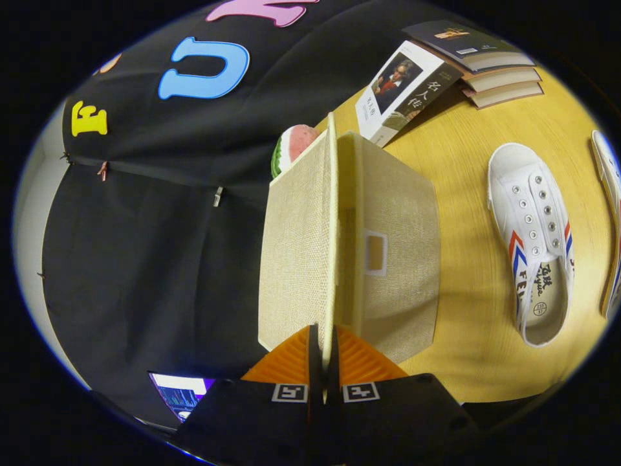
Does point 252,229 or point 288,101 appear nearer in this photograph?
point 288,101

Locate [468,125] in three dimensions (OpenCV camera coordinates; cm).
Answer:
(24.1, -20.1, 22.1)

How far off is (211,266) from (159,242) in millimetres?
296

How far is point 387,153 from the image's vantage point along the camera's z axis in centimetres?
20.7

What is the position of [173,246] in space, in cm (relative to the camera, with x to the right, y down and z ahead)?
(-65.0, 6.3, 85.0)

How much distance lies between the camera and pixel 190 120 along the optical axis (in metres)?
0.617

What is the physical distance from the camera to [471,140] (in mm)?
220

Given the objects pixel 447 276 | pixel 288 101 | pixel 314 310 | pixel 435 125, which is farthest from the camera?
pixel 288 101

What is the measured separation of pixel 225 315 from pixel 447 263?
94.8cm

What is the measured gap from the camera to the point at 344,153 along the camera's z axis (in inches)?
7.26

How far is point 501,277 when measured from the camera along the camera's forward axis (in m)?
0.176

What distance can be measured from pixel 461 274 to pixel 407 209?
5.35 inches

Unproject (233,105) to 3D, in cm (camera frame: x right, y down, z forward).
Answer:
(-28.2, -52.0, 58.5)

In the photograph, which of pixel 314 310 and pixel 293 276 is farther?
pixel 293 276

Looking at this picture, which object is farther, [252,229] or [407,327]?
[252,229]

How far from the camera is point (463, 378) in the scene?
0.550 feet

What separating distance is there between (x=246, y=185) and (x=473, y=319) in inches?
42.09

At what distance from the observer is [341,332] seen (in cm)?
12.5

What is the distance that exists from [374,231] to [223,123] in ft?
2.587

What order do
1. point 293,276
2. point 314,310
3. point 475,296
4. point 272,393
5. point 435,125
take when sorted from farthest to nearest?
point 435,125
point 475,296
point 293,276
point 314,310
point 272,393

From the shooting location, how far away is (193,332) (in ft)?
2.540

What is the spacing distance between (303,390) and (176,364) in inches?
42.91

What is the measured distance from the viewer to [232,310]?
0.896m
